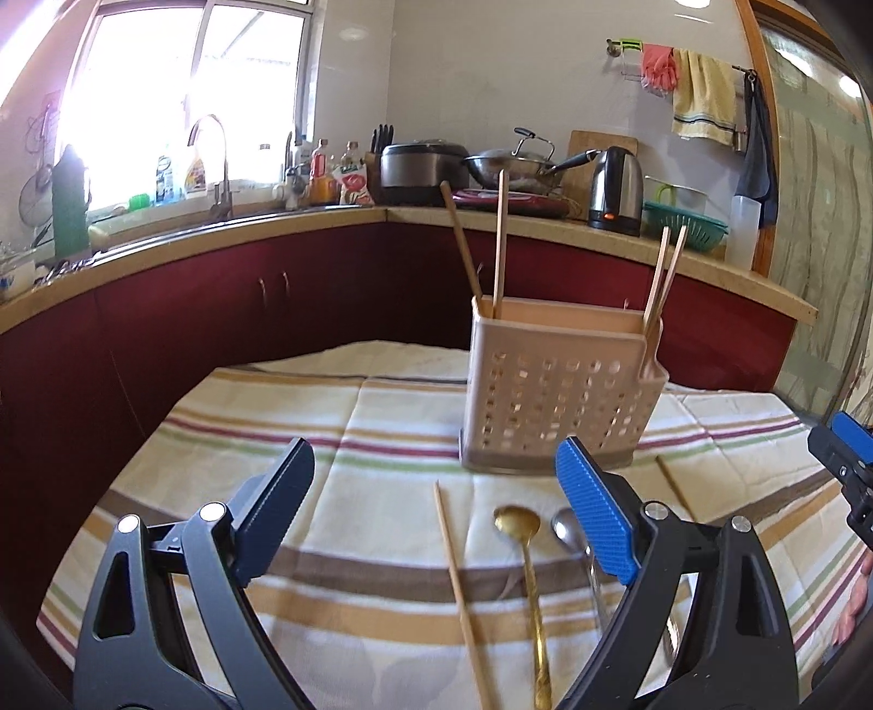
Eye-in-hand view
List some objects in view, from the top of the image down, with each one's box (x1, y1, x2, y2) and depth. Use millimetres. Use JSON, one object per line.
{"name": "wok", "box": [462, 127, 601, 195], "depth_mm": 828}
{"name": "wooden cutting board", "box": [561, 130, 639, 220], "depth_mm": 995}
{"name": "electric kettle", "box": [588, 146, 643, 236], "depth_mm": 666}
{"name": "teal plastic basket", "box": [644, 200, 728, 253], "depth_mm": 644}
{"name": "beige plastic utensil holder", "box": [460, 298, 668, 475], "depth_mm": 241}
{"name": "silver spoon", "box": [551, 508, 680, 666], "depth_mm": 226}

